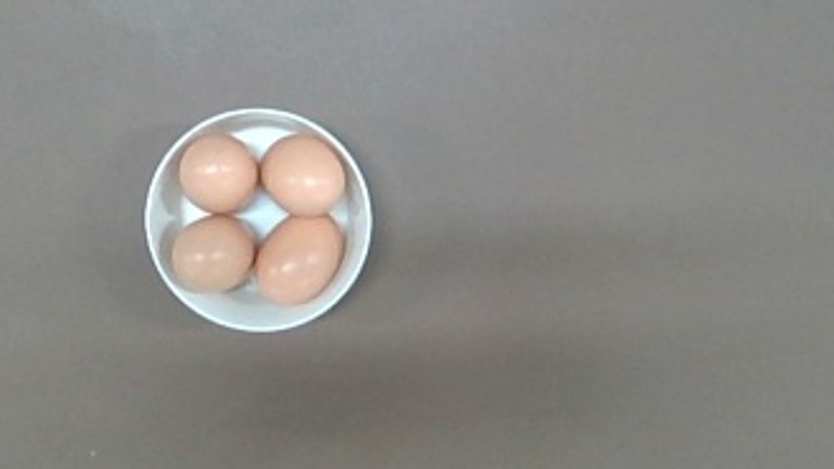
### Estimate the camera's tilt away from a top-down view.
12°

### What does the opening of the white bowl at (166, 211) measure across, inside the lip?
11.2 cm

